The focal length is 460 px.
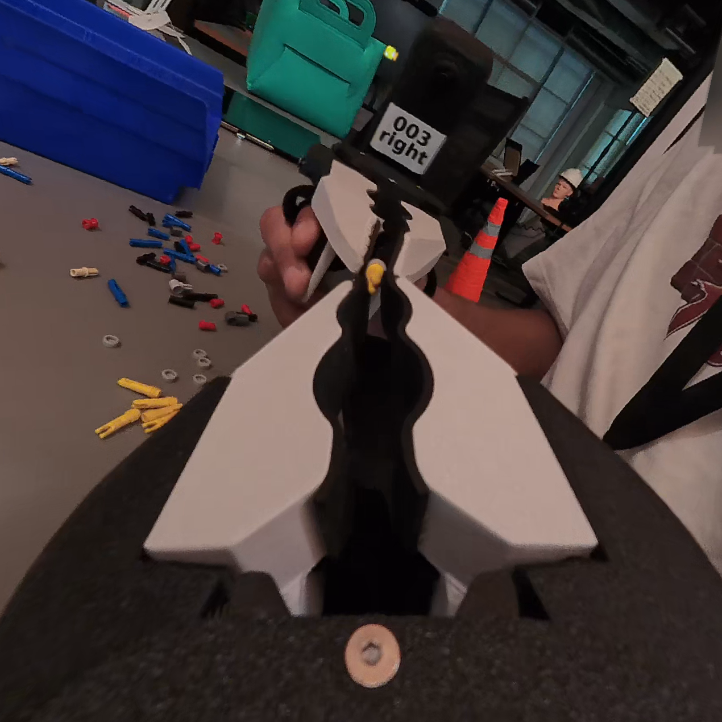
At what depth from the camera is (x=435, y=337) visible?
10.7cm

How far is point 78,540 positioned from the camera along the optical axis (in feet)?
0.223

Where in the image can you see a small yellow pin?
[373,273]

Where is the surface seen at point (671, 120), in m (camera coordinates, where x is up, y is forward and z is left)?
(0.331, 0.597, -0.430)

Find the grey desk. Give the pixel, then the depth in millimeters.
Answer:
(11, 382), 215 millimeters

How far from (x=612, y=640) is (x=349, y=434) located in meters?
0.213

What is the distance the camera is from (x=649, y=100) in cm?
325.1

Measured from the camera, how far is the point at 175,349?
0.282m

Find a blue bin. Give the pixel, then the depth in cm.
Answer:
(11, 57), 33.8 cm

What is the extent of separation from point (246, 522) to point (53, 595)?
25 mm

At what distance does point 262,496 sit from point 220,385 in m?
0.032

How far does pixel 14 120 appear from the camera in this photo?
1.204 ft

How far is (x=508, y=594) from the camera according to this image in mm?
59

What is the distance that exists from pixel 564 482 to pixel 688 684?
28 millimetres

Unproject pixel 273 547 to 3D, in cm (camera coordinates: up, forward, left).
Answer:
(-2.6, 6.7, 1.2)

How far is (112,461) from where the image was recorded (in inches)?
8.23

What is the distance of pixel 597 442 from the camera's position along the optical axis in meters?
0.080
